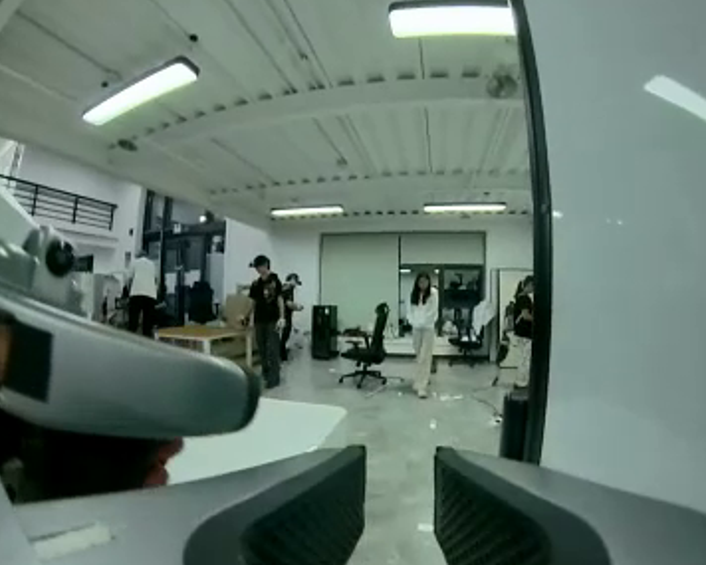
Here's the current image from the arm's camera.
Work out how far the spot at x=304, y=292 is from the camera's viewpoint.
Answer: I'd estimate 528.3 centimeters.
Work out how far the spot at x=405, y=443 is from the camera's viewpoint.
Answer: I'd estimate 235.5 centimeters.
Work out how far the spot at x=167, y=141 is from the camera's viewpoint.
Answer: I'd estimate 292.9 centimeters.
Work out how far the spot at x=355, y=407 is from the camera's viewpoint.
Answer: I'd estimate 327.2 centimeters.
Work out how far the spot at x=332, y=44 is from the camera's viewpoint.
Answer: I'd estimate 187.5 centimeters.
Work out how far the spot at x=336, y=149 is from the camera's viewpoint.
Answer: I'd estimate 352.6 centimeters.
